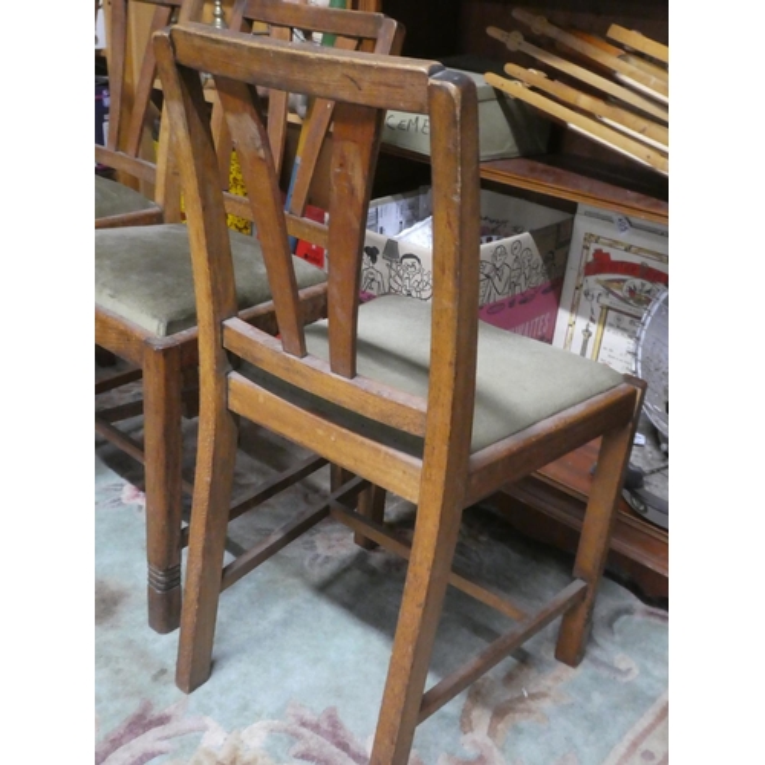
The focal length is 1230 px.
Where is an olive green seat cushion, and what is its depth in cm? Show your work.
Position in the image: (499, 372)
Opposite edges: (245, 366), (621, 381)
Size in pixels = √((621 - 245)² + (381 - 366)²) = 376 px
Physical size ≈ 47.7 cm
Depth = focal length · physical size / size in pixels = 1230 · 47.7 / 376 = 156.0 cm
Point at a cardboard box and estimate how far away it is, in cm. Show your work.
Position in the image: (501, 265)
Opposite edges: (366, 239), (563, 273)
Size in pixels = √((563 - 366)² + (273 - 239)²) = 200 px
Physical size ≈ 35.3 cm
Depth = focal length · physical size / size in pixels = 1230 · 35.3 / 200 = 217.1 cm
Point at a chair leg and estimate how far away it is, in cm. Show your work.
Position in the image: (207, 543)
Opposite edges: (192, 690), (222, 393)
Size in pixels = √((222 - 192)² + (690 - 393)²) = 299 px
Physical size ≈ 39.7 cm
Depth = focal length · physical size / size in pixels = 1230 · 39.7 / 299 = 163.3 cm
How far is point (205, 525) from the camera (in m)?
1.624
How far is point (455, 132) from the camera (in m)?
1.202
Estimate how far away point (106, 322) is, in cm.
173.7
